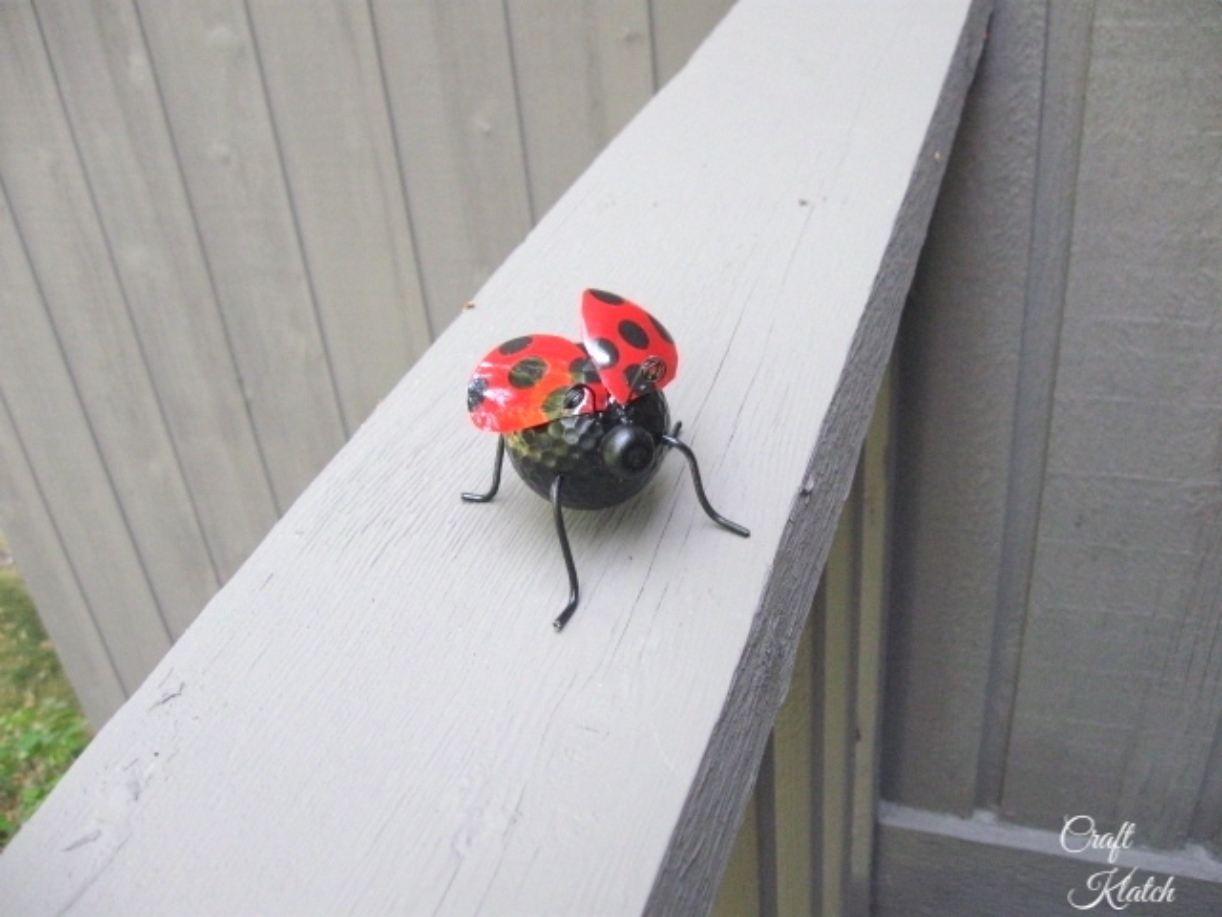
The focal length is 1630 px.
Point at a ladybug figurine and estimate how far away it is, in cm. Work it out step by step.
Pixel: (585, 413)
Endpoints: (558, 627), (592, 291)
Size in pixels = sqrt((592 - 558)^2 + (627 - 291)^2) = 338 px
Physical size ≈ 9.1 cm
Distance from the camera = focal length * physical size / size in pixels = 1630 * 9.1 / 338 = 43.9 cm
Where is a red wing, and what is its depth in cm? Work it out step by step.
Pixel: (531, 383)
Endpoints: (466, 400), (594, 369)
Size in pixels = sqrt((594 - 466)^2 + (400 - 369)^2) = 132 px
Physical size ≈ 3.6 cm
Distance from the camera = focal length * physical size / size in pixels = 1630 * 3.6 / 132 = 44.5 cm
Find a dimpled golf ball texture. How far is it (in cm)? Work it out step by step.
Pixel: (587, 453)
Endpoints: (518, 472), (667, 430)
Size in pixels = sqrt((667 - 518)^2 + (472 - 430)^2) = 155 px
Physical size ≈ 4.1 cm
Distance from the camera = focal length * physical size / size in pixels = 1630 * 4.1 / 155 = 43.1 cm
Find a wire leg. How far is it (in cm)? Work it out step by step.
Pixel: (566, 553)
Endpoints: (558, 474), (568, 621)
Size in pixels = sqrt((568 - 558)^2 + (621 - 474)^2) = 147 px
Physical size ≈ 3.7 cm
Distance from the camera = focal length * physical size / size in pixels = 1630 * 3.7 / 147 = 41.0 cm
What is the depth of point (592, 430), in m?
0.437
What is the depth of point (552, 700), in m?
0.392
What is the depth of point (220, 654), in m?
0.402
